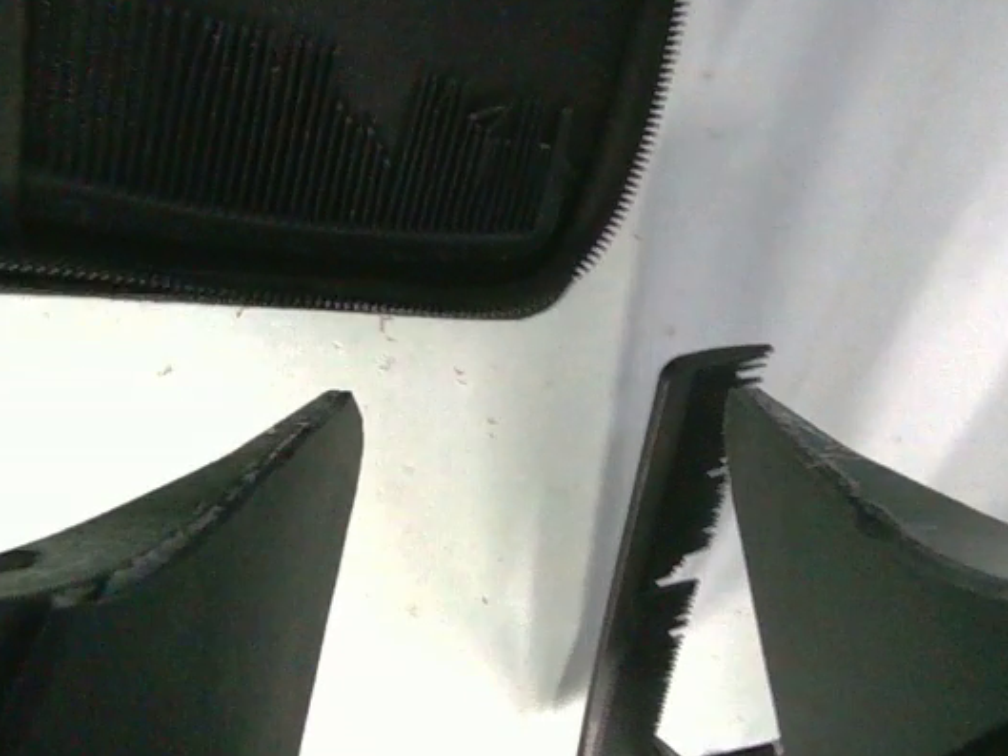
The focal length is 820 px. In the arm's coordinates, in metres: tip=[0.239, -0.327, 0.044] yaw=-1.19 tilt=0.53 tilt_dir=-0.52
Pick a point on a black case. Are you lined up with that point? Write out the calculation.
Black case: at (248, 80)
Spot straight below the gripper: (465, 312)
Error right in the picture ≈ -0.037 m
Error up in the picture ≈ 0.059 m
Picture right, in the arm's axes = (cos(yaw), sin(yaw)) = (cos(-1.19), sin(-1.19)) = (0.372, -0.928)
Picture up, in the arm's axes = (-sin(yaw), cos(yaw)) = (0.928, 0.372)
Move = error right × picture right + error up × picture up = -0.037 × (0.372, -0.928) + 0.059 × (0.928, 0.372) = (0.041, 0.056) m
New position = tip + move = (0.239, -0.327) + (0.041, 0.056) = (0.280, -0.271) m
Length of the move = √(0.041² + 0.056²) = 0.069 m
Lined up (within 0.02 m)? 0.069 ≥ 0.02, so no
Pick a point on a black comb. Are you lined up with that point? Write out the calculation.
Black comb: at (629, 715)
Spot straight below the gripper: (465, 312)
Error right in the picture ≈ 0.042 m
Error up in the picture ≈ -0.159 m
Picture right, in the arm's axes = (cos(yaw), sin(yaw)) = (cos(-1.19), sin(-1.19)) = (0.372, -0.928)
Picture up, in the arm's axes = (-sin(yaw), cos(yaw)) = (0.928, 0.372)
Move = error right × picture right + error up × picture up = 0.042 × (0.372, -0.928) + (-0.159) × (0.928, 0.372) = (-0.132, -0.098) m
New position = tip + move = (0.239, -0.327) + (-0.132, -0.098) = (0.107, -0.425) m
Length of the move = √((-0.132)² + (-0.098)²) = 0.164 m
Lined up (within 0.02 m)? 0.164 ≥ 0.02, so no
